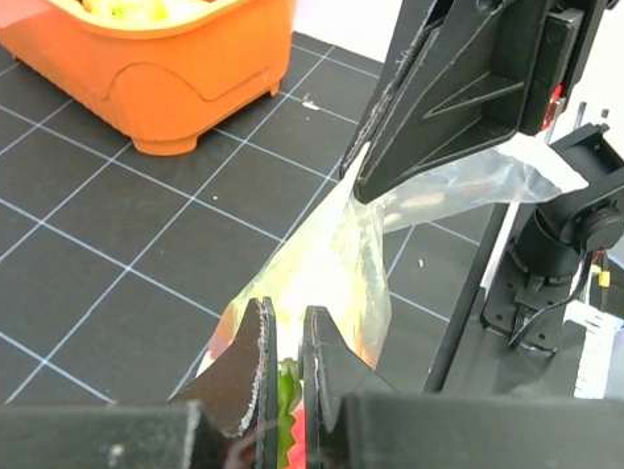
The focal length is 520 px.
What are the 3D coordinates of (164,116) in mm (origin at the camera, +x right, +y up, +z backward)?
(-150, 118, -525)

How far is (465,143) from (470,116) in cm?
1.1

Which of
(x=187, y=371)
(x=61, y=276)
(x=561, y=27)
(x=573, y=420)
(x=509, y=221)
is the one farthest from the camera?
(x=509, y=221)

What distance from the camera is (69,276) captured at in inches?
18.45

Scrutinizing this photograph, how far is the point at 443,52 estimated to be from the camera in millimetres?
183

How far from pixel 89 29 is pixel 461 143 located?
0.364m

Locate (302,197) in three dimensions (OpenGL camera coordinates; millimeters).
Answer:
(-10, 39, -556)

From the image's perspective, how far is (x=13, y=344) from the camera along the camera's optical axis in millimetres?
423

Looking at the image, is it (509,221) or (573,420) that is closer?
(573,420)

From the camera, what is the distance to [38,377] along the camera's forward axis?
407 millimetres

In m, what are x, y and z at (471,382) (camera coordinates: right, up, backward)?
(0.137, -0.127, -0.441)

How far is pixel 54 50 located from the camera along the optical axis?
532 millimetres

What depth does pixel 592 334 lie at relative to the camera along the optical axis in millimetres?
480

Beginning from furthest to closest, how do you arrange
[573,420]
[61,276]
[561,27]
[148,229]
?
[148,229], [61,276], [561,27], [573,420]

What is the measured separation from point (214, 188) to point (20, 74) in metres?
0.314

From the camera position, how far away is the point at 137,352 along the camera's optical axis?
429mm

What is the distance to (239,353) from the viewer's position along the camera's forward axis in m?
0.106

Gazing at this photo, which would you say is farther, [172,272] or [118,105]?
[118,105]

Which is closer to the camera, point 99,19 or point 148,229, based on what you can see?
point 99,19

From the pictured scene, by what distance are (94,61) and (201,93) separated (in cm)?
10.2

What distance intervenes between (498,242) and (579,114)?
275 mm

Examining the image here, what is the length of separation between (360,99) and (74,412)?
668 millimetres

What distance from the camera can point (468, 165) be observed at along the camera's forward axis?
0.762ft
